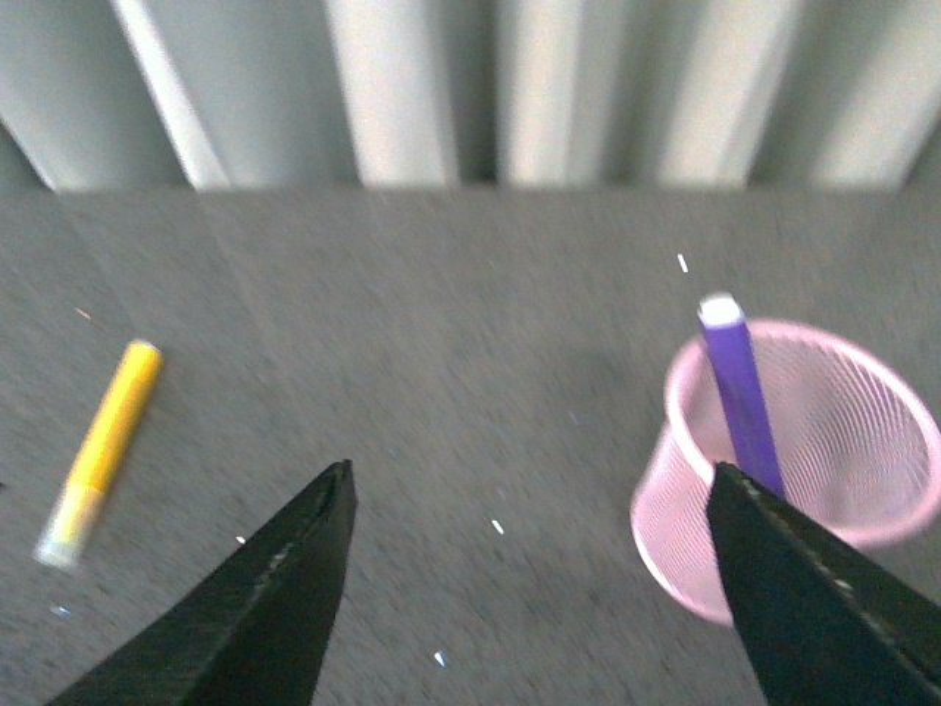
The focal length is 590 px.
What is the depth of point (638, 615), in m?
0.254
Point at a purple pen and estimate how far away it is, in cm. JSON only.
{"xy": [727, 337], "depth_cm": 20.6}
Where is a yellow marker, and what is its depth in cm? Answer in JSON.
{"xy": [83, 493], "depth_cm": 29.1}
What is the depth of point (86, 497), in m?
0.290
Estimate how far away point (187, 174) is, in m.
0.495
